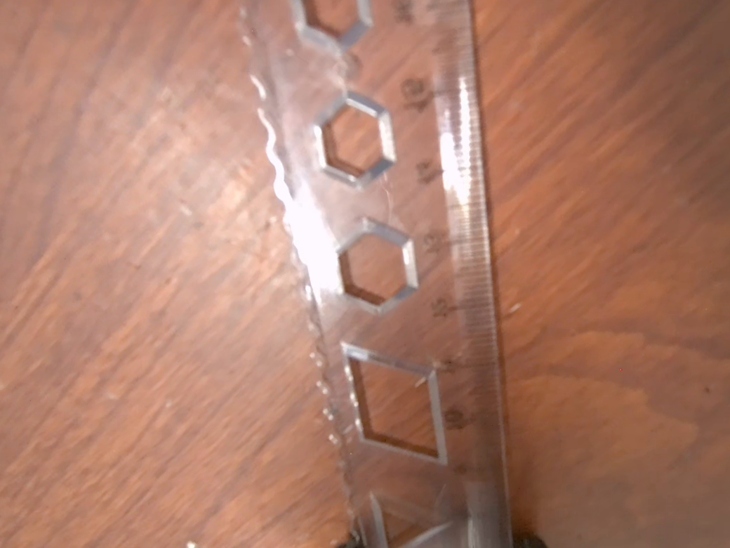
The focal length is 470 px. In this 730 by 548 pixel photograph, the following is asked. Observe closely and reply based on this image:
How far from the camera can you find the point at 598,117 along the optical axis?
0.065 m

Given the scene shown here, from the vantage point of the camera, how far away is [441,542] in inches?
3.52

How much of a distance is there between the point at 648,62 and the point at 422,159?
0.034 metres

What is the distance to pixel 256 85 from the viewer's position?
7.3cm

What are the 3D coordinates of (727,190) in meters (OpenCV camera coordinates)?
(0.055, -0.012, 0.063)

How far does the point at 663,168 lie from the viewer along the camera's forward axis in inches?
2.54

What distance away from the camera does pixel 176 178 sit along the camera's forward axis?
80mm

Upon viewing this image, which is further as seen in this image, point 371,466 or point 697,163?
point 371,466

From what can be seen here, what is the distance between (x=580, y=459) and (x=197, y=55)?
8.7 centimetres

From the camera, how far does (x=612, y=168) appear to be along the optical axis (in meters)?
0.066

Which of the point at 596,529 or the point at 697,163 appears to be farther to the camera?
the point at 596,529

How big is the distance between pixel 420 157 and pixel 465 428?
0.044 m

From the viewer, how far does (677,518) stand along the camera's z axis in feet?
0.261

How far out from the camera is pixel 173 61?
0.075 meters

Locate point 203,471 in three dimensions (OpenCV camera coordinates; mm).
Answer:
(-30, 35, 96)

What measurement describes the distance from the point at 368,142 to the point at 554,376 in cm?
4.7

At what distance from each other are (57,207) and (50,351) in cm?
2.5

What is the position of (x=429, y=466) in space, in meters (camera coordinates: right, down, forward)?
(0.012, 0.033, 0.085)

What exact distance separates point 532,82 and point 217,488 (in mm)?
88

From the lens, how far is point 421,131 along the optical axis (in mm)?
69
